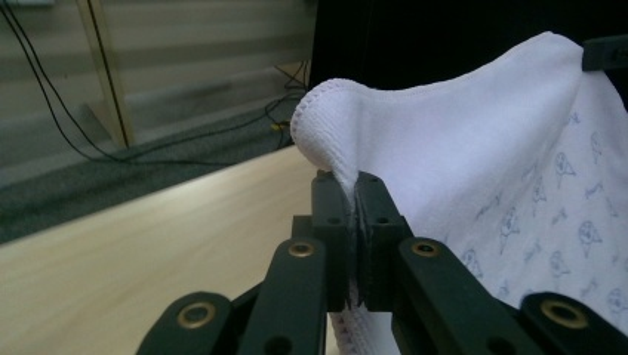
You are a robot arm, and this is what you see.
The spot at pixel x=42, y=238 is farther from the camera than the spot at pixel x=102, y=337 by 5.6 cm.
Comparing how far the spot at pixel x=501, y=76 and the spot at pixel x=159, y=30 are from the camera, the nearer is the spot at pixel x=501, y=76.
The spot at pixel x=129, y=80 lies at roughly 124.0 cm from the camera.
